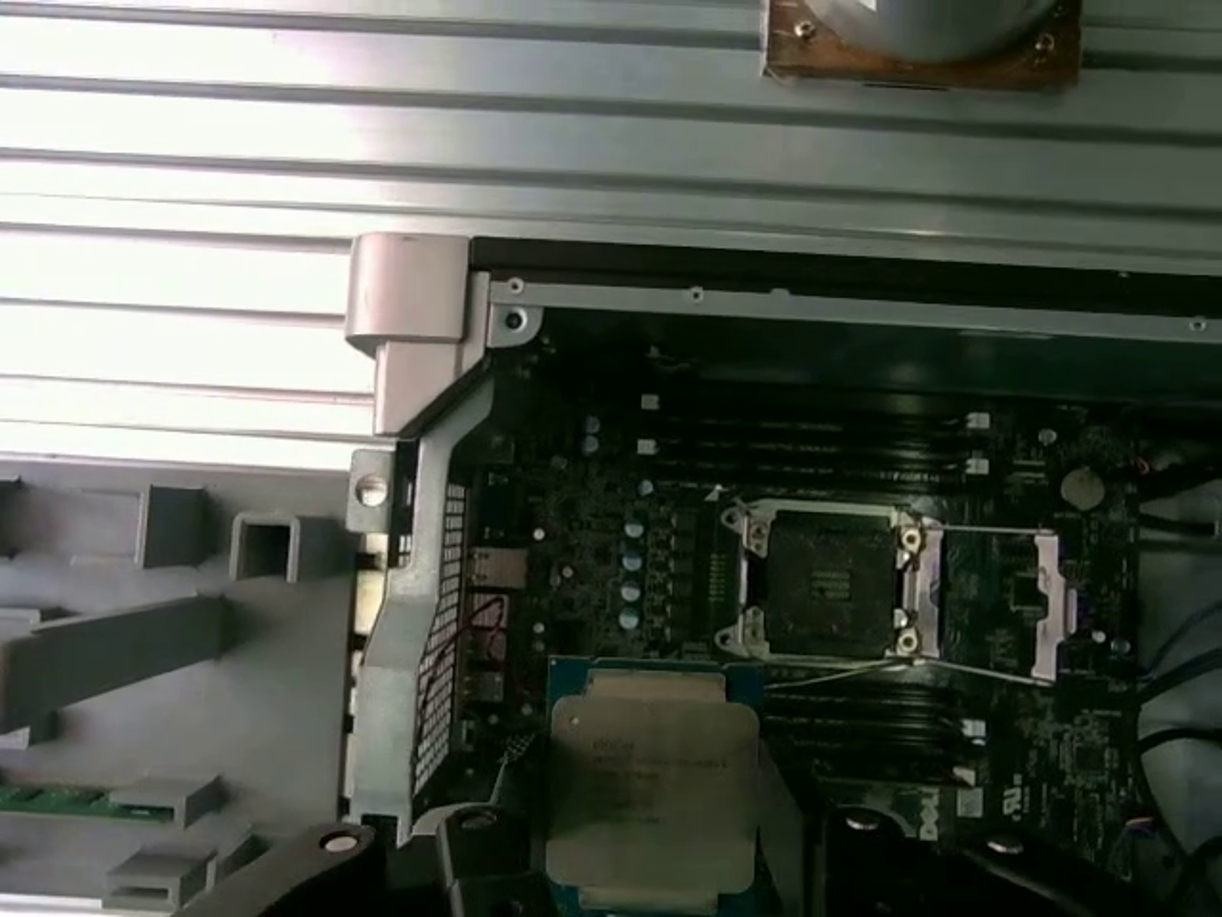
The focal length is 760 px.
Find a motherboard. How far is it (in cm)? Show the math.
Pixel: (919, 562)
Opposite edges: (467, 584), (1133, 638)
Apparent size = √((1133 − 467)² + (638 − 584)²) = 668 px
Actual size ≈ 30.3 cm
Depth = focal length × actual size / apparent size = 760 × 30.3 / 668 = 34.5 cm
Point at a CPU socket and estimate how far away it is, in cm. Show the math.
Pixel: (837, 577)
Opposite edges: (740, 579), (937, 588)
Apparent size = √((937 − 740)² + (588 − 579)²) = 197 px
Actual size ≈ 8.7 cm
Depth = focal length × actual size / apparent size = 760 × 8.7 / 197 = 33.6 cm
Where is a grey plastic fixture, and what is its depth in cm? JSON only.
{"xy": [905, 29], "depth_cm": 36.0}
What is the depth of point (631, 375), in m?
0.350
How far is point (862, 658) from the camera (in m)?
0.344
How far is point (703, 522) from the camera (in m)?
0.351
